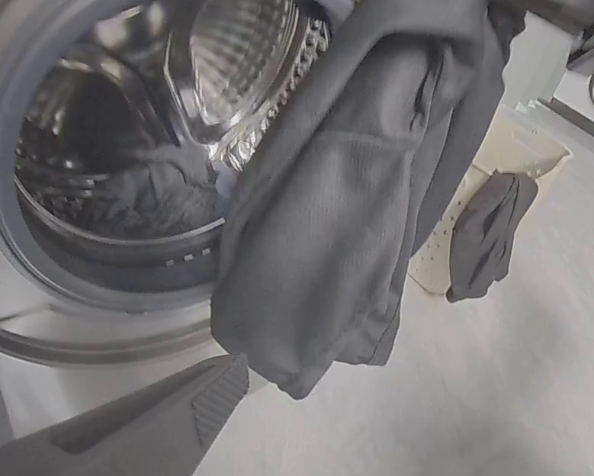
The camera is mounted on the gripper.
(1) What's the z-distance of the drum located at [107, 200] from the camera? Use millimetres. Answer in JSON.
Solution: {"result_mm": 485}
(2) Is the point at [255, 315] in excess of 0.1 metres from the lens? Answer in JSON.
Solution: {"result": true}
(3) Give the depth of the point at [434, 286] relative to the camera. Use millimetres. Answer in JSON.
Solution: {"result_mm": 849}
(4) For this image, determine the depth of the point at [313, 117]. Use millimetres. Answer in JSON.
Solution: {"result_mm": 182}
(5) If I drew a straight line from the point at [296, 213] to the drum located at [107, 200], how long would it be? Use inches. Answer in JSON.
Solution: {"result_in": 14.4}
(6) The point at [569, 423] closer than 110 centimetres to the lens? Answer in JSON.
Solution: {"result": true}
